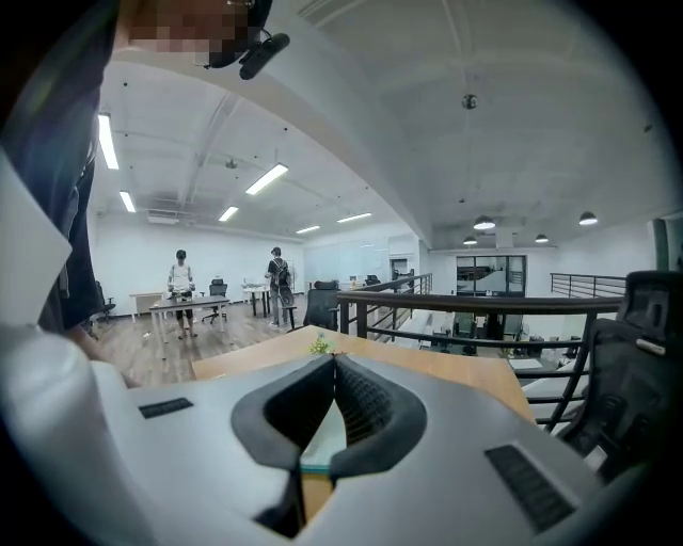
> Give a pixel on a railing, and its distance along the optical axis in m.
column 471, row 309, 0.7m
